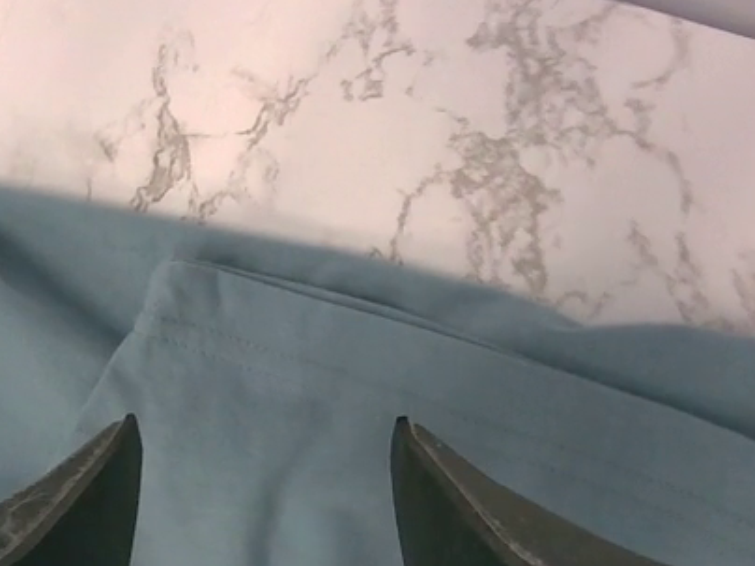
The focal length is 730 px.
you're the gripper. is the sleeve hem located at column 258, row 316 less than 2.8 centimeters from your fingertips?
no
